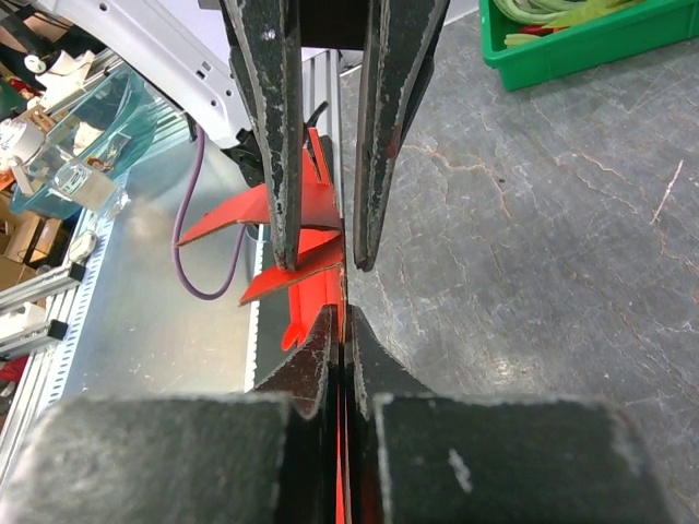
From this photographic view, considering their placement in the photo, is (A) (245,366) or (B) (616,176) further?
(A) (245,366)

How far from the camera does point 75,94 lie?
1149mm

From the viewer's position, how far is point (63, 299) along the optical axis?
73.9cm

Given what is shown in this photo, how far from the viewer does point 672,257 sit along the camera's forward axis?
1.120 ft

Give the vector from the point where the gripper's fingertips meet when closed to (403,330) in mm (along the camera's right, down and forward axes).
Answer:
(57, 48, 271)

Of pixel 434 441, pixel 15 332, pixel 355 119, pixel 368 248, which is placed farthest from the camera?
pixel 15 332

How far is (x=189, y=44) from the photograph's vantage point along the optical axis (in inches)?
15.27

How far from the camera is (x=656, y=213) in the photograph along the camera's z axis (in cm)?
36.2

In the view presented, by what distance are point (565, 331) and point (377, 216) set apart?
1.029 feet

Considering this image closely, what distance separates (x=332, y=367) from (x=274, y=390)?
18 millimetres

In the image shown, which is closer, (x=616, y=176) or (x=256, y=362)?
(x=616, y=176)

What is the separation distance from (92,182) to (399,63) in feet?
2.734

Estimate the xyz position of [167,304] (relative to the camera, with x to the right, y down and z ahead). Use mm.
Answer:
(-255, 59, 603)

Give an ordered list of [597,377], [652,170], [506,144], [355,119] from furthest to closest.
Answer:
[355,119]
[506,144]
[652,170]
[597,377]

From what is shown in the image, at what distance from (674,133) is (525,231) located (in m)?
0.157

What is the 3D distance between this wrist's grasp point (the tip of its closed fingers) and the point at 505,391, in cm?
25.9

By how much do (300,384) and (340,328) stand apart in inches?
1.61

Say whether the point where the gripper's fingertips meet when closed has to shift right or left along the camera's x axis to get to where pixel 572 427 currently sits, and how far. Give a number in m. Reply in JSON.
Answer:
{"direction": "right", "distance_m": 0.019}

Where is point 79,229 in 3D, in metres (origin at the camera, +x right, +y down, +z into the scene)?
(-0.535, -0.065, 0.843)

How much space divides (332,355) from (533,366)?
0.997ft

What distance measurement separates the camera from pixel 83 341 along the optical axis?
65.5 centimetres

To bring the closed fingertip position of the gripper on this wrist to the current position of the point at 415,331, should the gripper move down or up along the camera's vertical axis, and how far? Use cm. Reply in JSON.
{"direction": "down", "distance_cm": 4.8}

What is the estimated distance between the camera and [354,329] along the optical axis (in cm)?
11.8

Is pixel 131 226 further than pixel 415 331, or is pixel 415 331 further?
pixel 131 226

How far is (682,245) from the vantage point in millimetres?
342

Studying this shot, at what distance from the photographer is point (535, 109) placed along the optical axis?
1.538ft

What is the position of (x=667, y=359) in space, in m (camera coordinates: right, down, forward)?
(0.237, 0.072, 0.312)
